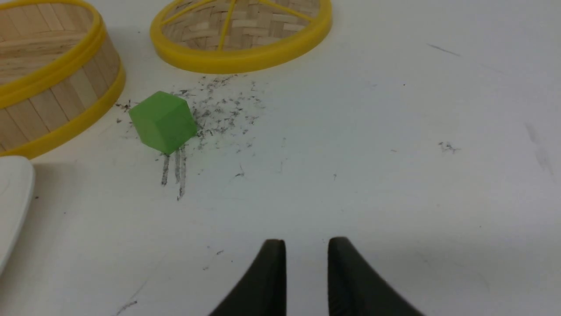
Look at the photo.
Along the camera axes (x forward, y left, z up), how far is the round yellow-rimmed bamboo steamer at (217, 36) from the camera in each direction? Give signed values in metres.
0.430, 0.077, 0.139
